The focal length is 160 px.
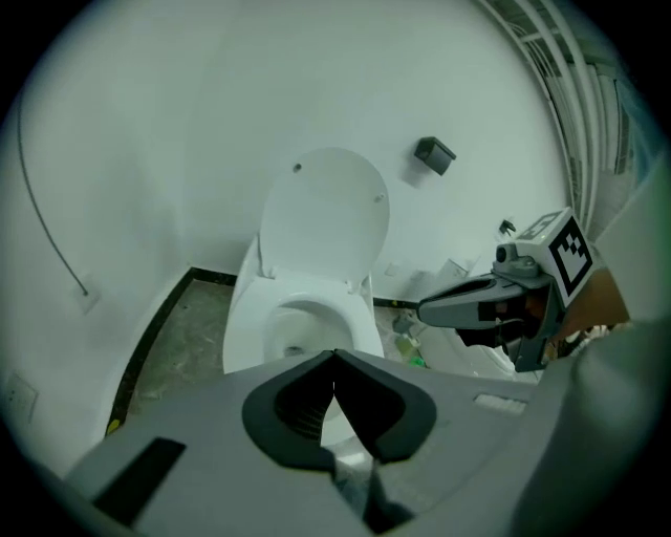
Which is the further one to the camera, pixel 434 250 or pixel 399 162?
pixel 434 250

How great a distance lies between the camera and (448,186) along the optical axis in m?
0.75

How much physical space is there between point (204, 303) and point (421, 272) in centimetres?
144.7

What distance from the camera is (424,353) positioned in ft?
3.01

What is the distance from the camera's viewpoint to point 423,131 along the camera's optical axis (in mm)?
567

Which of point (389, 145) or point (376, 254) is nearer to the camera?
point (376, 254)

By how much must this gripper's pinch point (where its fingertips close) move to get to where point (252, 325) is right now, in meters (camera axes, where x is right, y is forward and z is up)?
(-0.196, 0.209, -0.074)

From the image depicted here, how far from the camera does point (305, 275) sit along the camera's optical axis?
1.629 feet

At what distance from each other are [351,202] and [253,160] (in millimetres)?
510

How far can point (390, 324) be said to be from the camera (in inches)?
45.71

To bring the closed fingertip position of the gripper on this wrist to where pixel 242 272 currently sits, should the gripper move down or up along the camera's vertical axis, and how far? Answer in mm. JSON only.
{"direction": "up", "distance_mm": 45}

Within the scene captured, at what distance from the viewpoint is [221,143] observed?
486 mm

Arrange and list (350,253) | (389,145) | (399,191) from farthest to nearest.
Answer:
(399,191), (389,145), (350,253)

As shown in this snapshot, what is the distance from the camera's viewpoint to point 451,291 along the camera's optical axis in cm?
17.4

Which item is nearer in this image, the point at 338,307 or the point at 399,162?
the point at 338,307

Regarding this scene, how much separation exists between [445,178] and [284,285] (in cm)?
98.6

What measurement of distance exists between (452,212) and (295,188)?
982 millimetres

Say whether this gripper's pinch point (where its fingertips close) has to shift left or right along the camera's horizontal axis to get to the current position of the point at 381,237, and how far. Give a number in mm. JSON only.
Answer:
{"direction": "right", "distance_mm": 137}

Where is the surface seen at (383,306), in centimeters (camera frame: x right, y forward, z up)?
(39.4, 128.2, -31.8)

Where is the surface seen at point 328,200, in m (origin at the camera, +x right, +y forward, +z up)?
(-0.022, 0.431, 0.196)

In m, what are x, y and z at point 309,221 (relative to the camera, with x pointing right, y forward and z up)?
(-0.077, 0.444, 0.137)

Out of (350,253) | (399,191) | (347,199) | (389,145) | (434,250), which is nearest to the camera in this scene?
(347,199)

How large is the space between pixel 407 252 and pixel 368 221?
2.065ft

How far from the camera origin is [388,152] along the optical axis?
62.3cm

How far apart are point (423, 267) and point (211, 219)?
138.1 cm

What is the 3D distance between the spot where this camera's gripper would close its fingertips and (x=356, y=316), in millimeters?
352

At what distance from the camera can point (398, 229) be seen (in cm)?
87.4
